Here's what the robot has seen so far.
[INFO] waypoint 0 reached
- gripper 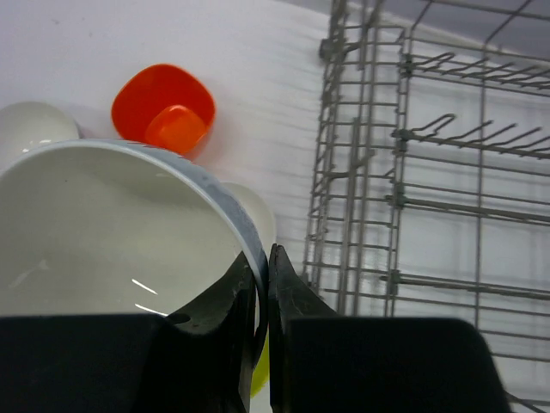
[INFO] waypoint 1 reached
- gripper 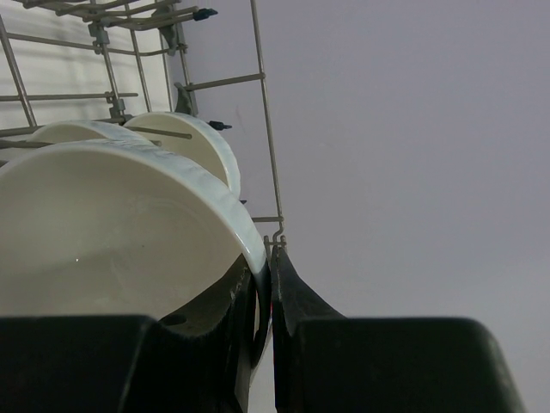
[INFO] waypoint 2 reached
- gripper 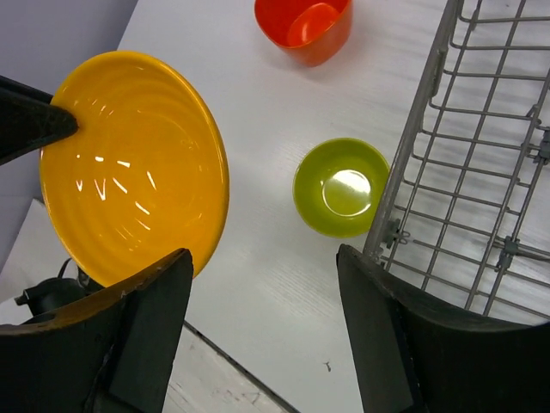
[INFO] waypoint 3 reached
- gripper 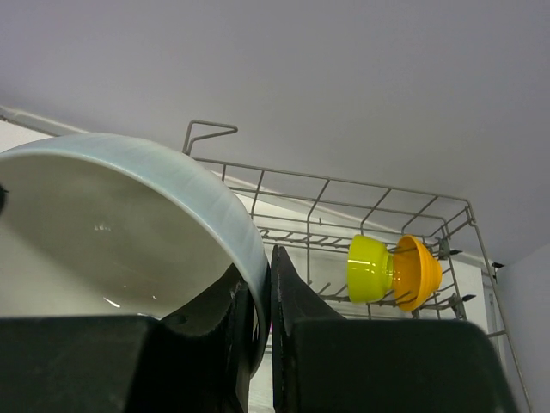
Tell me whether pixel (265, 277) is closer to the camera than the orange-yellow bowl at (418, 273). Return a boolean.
True
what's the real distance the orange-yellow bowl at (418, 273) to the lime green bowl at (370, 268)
It comes to 0.085 meters.
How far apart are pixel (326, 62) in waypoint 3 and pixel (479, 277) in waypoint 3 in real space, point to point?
Somewhere around 0.542 meters.
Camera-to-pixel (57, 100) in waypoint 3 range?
Maybe 0.636 meters.
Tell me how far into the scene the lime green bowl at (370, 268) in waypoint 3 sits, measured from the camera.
About 0.498 meters.
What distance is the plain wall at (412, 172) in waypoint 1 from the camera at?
It's 0.438 meters away.
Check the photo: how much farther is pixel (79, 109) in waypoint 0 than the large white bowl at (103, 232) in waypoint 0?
Around 0.298 meters deeper.
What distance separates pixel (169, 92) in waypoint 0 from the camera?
It's about 0.430 meters away.
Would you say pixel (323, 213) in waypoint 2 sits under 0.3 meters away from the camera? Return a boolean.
False
